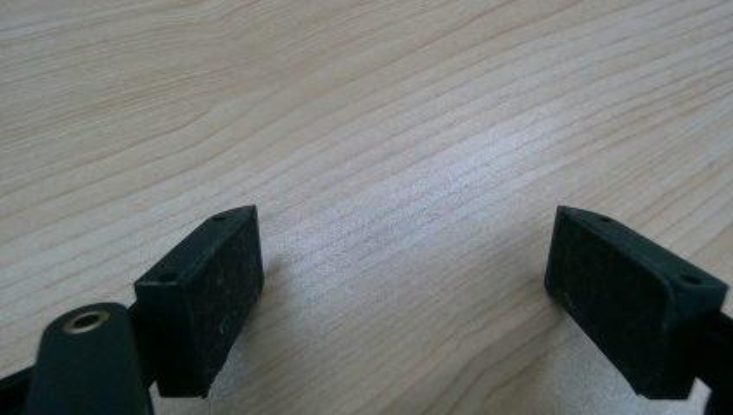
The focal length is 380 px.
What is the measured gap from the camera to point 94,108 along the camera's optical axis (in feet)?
0.443

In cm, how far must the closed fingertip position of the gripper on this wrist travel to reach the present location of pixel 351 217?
1.5

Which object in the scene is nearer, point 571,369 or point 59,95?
point 571,369

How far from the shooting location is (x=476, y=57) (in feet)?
0.479

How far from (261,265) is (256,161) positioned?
0.126 ft

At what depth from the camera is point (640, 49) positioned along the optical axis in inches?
5.81

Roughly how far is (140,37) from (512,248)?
164 millimetres

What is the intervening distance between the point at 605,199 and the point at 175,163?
138 millimetres

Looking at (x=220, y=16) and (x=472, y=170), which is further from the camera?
(x=220, y=16)

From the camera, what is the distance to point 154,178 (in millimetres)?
121

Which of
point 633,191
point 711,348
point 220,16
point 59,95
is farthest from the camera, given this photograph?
point 220,16

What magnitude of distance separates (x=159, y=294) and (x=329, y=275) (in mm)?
50

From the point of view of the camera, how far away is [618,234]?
0.226 ft

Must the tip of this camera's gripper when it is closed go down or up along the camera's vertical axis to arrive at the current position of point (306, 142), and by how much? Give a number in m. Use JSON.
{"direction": "up", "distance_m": 0.029}

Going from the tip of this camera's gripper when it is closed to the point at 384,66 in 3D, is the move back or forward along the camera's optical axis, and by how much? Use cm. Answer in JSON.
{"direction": "forward", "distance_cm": 3.0}

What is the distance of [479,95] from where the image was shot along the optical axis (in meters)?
0.137

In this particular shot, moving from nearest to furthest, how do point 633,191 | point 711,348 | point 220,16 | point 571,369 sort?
1. point 711,348
2. point 571,369
3. point 633,191
4. point 220,16

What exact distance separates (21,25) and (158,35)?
0.191 ft

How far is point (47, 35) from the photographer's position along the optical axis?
0.153 meters

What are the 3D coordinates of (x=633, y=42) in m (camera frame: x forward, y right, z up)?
(0.150, 0.107, 0.067)

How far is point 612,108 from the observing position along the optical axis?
13.3 centimetres

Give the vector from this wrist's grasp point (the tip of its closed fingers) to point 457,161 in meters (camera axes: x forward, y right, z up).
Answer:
(0.010, 0.020, 0.023)

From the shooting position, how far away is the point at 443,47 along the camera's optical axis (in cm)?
14.9

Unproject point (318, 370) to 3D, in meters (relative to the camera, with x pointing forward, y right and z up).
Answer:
(0.093, -0.012, -0.041)

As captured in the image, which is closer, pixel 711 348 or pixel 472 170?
pixel 711 348

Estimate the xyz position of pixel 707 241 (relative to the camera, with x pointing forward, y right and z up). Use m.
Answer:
(0.109, 0.100, -0.010)

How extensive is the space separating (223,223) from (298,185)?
41mm
